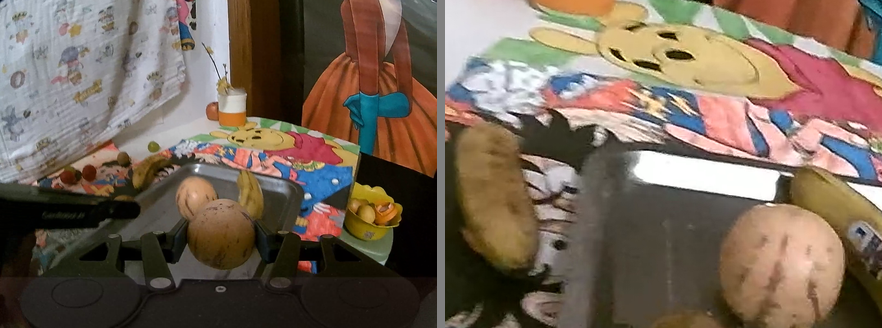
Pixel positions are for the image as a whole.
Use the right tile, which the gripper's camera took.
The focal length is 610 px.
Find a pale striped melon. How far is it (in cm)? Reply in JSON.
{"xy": [781, 268], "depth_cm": 22.9}
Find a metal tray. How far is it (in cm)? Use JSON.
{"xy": [664, 189], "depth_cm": 32.5}
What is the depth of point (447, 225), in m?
0.258
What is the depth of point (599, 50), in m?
0.480
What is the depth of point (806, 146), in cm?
38.4
